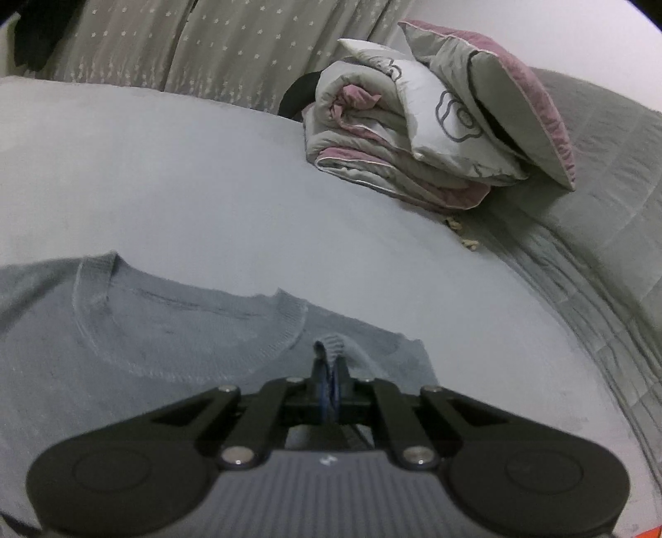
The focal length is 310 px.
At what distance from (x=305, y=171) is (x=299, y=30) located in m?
1.635

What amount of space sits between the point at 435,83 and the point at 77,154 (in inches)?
28.38

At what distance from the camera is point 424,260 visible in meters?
0.459

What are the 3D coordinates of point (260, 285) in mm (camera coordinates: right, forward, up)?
(-58, 264, 4)

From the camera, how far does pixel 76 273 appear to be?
0.177 metres

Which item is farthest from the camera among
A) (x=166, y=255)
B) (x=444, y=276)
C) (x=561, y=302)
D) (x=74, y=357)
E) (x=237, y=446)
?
(x=561, y=302)

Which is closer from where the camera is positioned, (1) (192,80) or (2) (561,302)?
(2) (561,302)

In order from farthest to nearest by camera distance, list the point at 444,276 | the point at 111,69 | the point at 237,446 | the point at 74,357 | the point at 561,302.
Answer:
the point at 111,69 → the point at 561,302 → the point at 444,276 → the point at 74,357 → the point at 237,446

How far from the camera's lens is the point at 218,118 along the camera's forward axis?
2.337 ft

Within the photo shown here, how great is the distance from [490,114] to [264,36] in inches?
65.57

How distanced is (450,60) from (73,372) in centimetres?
79.8

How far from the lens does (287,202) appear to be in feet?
1.404

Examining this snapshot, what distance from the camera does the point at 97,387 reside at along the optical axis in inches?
5.24

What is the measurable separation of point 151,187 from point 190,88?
1787mm

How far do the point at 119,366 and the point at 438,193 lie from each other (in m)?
0.742

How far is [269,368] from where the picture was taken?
0.646 feet

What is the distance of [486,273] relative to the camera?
0.526 metres

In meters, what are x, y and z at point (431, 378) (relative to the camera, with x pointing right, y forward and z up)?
(0.084, 0.235, -0.071)

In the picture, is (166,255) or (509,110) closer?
(166,255)

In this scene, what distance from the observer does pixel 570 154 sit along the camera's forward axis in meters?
0.493

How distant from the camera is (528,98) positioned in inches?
15.75

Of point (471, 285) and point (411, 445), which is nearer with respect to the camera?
point (411, 445)

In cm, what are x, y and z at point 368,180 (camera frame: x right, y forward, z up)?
(9.2, 66.1, 24.6)
